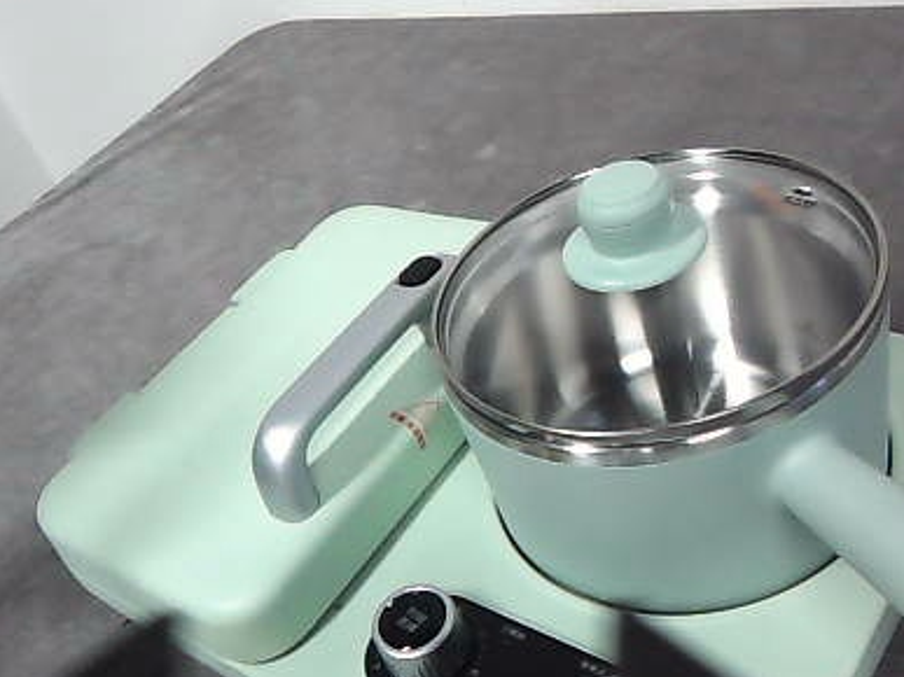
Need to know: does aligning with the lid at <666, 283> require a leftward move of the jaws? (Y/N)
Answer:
N
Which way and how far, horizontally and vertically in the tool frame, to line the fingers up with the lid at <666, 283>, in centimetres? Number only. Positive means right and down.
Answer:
9.6, 2.5
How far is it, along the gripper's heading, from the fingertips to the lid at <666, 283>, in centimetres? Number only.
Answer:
24.7
